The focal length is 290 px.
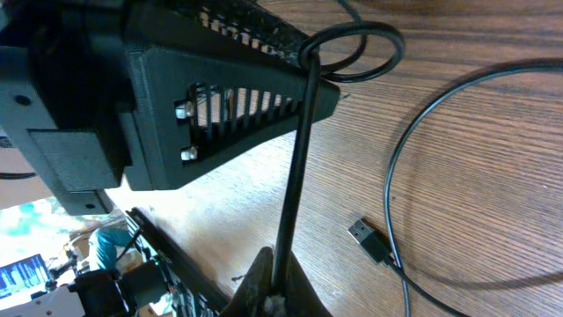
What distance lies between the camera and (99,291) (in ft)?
1.28

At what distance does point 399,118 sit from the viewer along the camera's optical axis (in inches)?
6.40

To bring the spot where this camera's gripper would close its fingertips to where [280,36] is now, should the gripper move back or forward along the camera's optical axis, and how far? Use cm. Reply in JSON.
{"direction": "forward", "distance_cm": 3.5}

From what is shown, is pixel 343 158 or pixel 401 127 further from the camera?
pixel 343 158

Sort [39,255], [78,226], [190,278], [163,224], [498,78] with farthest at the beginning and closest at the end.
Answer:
[78,226]
[39,255]
[163,224]
[190,278]
[498,78]

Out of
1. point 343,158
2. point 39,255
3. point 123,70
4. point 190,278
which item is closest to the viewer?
point 123,70

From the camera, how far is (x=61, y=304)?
0.35m

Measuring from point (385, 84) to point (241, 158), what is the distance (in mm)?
162

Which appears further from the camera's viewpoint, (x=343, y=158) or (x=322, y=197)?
(x=322, y=197)

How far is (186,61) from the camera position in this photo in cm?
7.8

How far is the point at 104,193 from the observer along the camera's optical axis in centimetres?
9.6

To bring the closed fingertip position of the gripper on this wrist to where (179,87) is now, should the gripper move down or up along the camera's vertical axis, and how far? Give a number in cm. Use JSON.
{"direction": "up", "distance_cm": 5.5}

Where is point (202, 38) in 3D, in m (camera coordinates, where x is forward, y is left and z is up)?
(0.086, 0.023, 0.036)

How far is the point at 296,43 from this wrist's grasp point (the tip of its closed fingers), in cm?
9.6

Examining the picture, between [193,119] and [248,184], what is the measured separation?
0.19 m

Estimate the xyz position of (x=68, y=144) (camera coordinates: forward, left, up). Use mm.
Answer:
(75, 56, 3)

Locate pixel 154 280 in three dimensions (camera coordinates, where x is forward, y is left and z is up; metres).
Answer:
(0.449, 0.197, -0.194)

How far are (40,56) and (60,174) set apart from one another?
33 mm

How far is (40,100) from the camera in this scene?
0.06 metres

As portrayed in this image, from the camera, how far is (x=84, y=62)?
0.08 metres

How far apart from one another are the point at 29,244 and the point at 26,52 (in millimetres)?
2834

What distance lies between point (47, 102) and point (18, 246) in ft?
9.31

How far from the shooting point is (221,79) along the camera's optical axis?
88mm

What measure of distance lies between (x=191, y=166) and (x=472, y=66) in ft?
0.44

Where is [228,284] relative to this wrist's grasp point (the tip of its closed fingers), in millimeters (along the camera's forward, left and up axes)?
(287, 68, -136)

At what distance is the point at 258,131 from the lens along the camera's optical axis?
0.378 ft

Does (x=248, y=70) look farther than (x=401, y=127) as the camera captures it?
No
